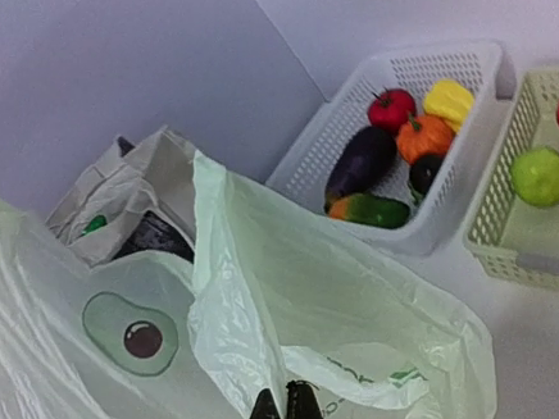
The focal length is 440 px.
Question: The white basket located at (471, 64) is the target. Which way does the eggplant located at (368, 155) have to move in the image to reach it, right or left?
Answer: right

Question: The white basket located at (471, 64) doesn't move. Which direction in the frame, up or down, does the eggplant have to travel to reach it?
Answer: up

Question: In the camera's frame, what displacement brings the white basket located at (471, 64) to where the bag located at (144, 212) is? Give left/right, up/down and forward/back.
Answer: 434 millimetres left; 210 millimetres down; 153 millimetres back

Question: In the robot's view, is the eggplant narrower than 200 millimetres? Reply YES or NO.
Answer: YES

